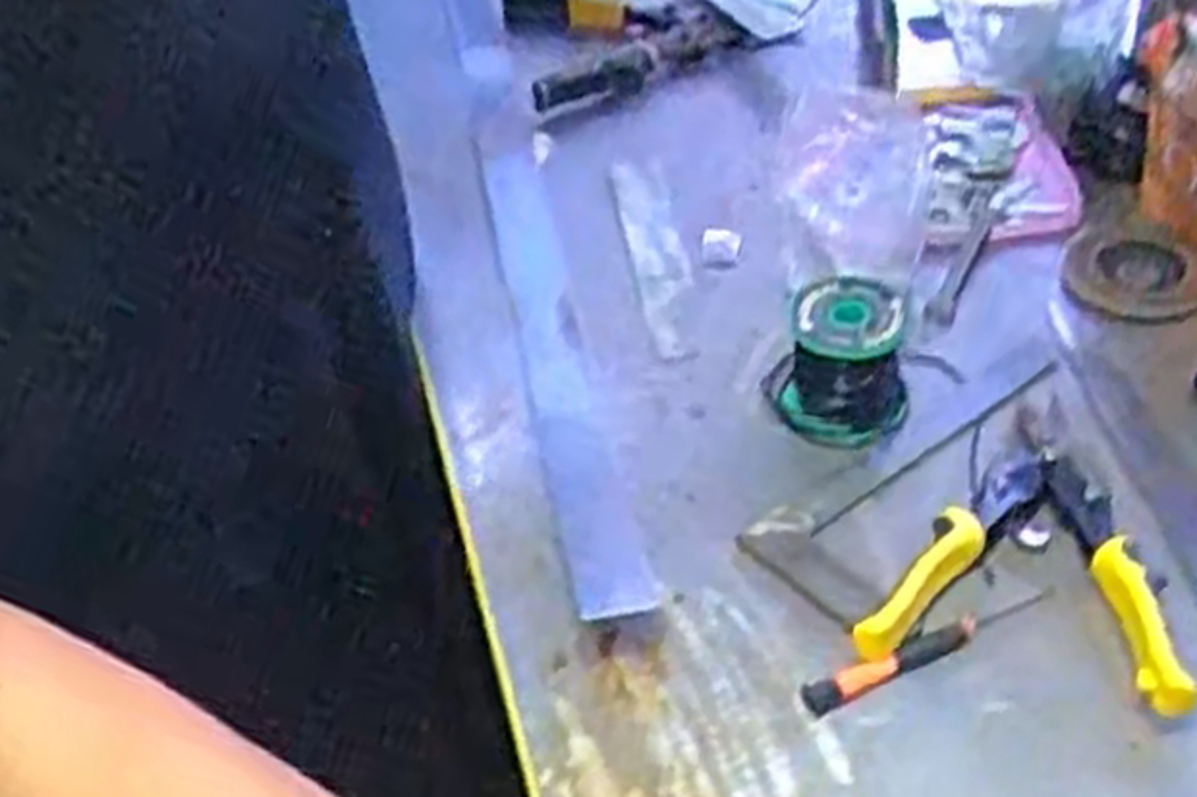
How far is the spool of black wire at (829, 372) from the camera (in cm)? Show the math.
Opposite edges: (837, 277), (837, 448)
Real span ≈ 9.8 cm
Span in pixels = 448 - 277 = 171 px
Focal length ≈ 1460 px
Depth = focal length × real span / span in pixels = 1460 × 9.8 / 171 = 83.7 cm
